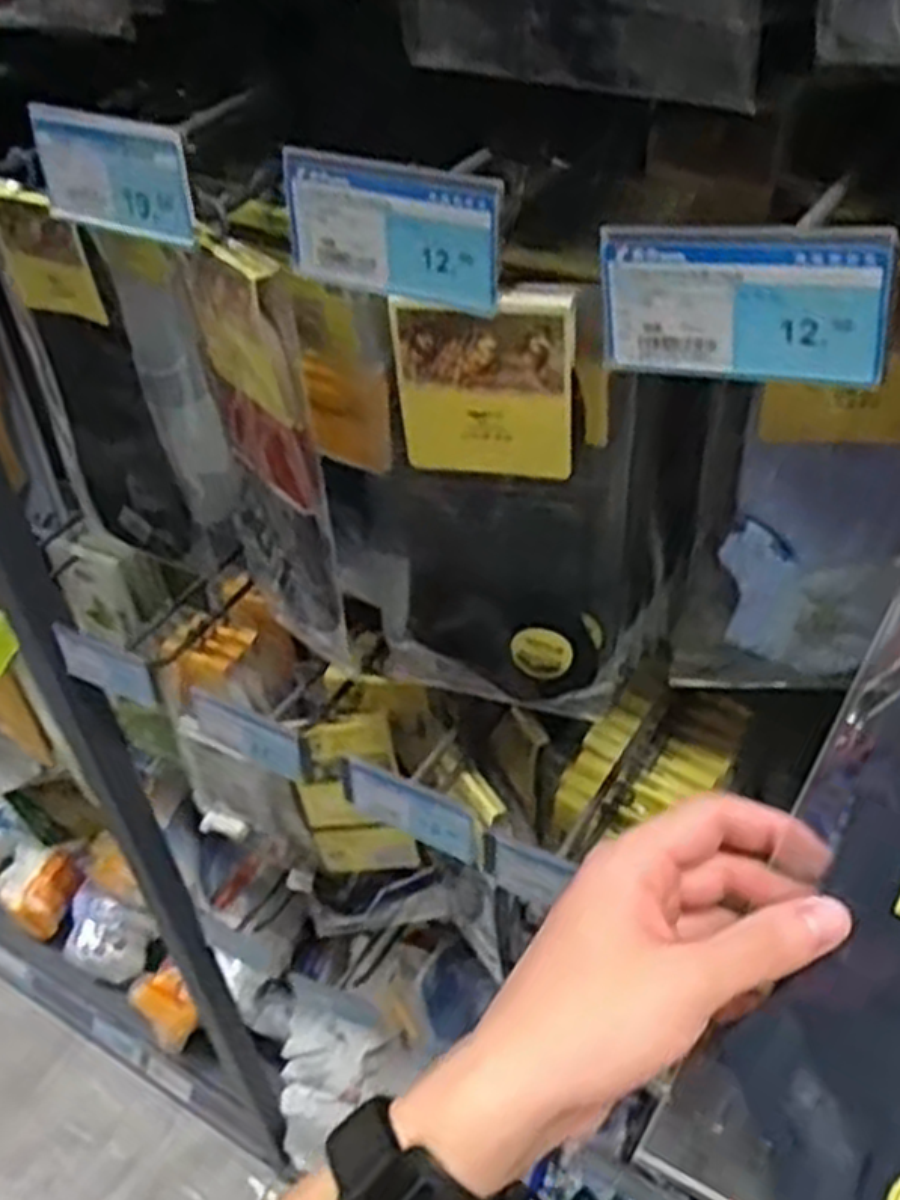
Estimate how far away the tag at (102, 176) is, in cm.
43.0
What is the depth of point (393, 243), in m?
0.365
